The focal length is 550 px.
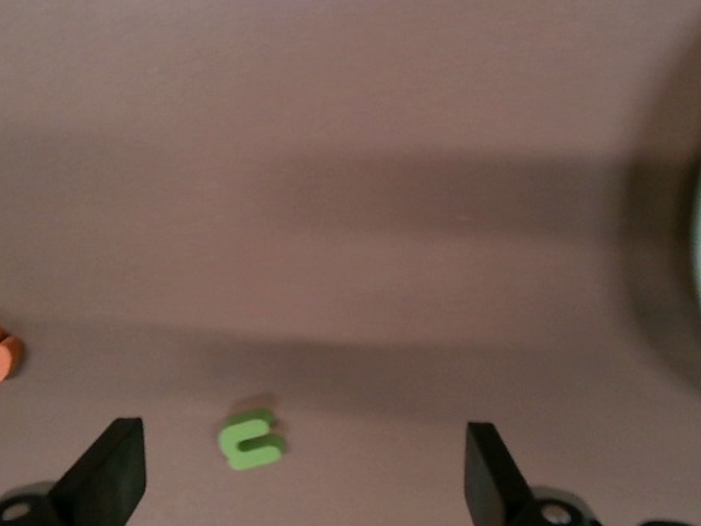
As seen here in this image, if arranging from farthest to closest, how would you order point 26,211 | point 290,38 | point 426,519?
point 426,519
point 26,211
point 290,38

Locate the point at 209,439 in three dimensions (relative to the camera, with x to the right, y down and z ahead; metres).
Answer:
(-0.063, 0.079, 0.248)

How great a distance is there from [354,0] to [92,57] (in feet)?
0.32

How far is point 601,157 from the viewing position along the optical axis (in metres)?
0.20

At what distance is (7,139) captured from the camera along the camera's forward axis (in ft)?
0.67

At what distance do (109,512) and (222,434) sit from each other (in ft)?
0.37

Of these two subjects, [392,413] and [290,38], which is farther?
[392,413]

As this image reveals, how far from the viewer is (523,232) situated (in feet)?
0.70

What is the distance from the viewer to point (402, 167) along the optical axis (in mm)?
204

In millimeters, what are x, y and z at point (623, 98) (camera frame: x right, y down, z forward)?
(99, -59, 194)

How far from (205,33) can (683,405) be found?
246 millimetres

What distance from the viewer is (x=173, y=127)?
200 mm

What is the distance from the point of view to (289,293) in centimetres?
22.3

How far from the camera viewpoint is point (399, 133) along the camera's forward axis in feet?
0.66

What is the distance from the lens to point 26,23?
0.19 m

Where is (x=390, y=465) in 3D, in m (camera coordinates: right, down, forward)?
(0.018, 0.091, 0.251)

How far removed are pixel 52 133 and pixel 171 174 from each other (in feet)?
0.15

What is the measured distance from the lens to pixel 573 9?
0.605ft

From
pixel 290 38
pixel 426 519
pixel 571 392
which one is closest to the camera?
pixel 290 38

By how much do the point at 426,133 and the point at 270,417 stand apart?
5.45 inches

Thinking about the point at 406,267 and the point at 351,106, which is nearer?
the point at 351,106

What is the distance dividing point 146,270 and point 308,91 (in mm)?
97

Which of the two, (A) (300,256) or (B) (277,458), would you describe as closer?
(A) (300,256)
